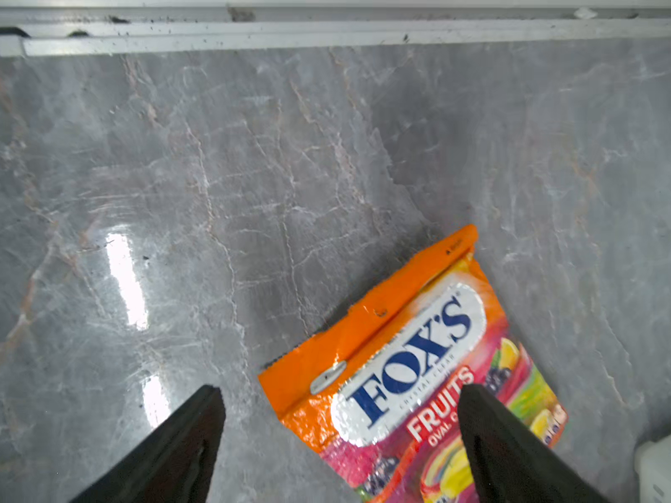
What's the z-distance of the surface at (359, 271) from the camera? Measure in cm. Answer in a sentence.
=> The estimated depth of the surface at (359, 271) from the camera is 15.9 centimeters.
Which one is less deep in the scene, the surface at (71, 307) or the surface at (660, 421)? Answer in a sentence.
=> Measured from the camera, the closer of the surface at (71, 307) and the surface at (660, 421) is the surface at (71, 307).
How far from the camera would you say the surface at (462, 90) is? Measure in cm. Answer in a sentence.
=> From the viewpoint of this photo, the surface at (462, 90) is 16.1 centimeters away.
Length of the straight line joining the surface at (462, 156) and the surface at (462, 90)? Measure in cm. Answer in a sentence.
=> The distance from the surface at (462, 156) to the surface at (462, 90) is 3.6 centimeters.
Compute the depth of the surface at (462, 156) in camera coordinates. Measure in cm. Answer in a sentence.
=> From where the picture was taken, the surface at (462, 156) is about 16.6 centimeters away.
